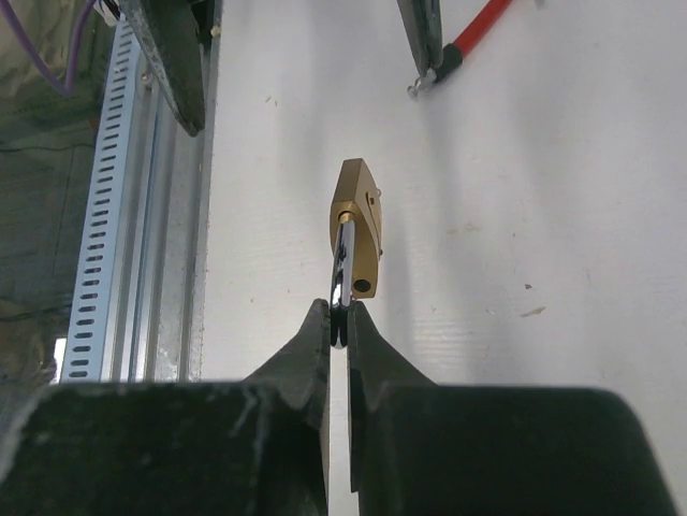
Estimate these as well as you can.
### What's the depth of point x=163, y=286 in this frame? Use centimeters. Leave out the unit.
33.6

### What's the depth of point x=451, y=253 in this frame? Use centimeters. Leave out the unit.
28.3

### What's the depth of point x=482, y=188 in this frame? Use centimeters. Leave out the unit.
29.0

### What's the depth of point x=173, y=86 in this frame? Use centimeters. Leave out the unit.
13.4

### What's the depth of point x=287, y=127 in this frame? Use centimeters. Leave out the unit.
34.4

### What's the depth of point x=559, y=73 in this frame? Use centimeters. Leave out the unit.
29.8

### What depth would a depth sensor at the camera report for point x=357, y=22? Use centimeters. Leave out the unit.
35.6

